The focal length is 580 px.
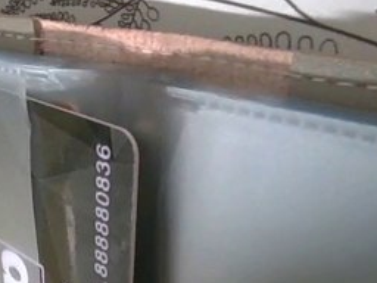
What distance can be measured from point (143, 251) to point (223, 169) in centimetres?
2.0

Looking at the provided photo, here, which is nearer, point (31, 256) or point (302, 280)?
point (302, 280)

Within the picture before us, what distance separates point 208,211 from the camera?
0.259 feet

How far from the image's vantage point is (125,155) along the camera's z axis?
0.078m

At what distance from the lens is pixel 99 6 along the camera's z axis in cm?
9.7

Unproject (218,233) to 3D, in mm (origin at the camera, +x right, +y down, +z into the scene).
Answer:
(4, 13, 79)

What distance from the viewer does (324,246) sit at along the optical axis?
0.232 feet

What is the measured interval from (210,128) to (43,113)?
0.089 ft

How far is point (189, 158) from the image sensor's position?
0.261ft

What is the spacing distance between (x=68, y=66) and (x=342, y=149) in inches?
1.67

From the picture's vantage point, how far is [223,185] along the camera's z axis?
0.253 feet

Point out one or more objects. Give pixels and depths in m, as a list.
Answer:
- dark card [36,280]: 0.096 m

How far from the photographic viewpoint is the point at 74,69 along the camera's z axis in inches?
3.40

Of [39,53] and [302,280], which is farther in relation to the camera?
[39,53]

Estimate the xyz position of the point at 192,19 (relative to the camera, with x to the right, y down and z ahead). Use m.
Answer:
(0.000, -0.018, 0.088)

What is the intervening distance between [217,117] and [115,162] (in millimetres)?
15

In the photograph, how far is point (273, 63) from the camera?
8.0cm
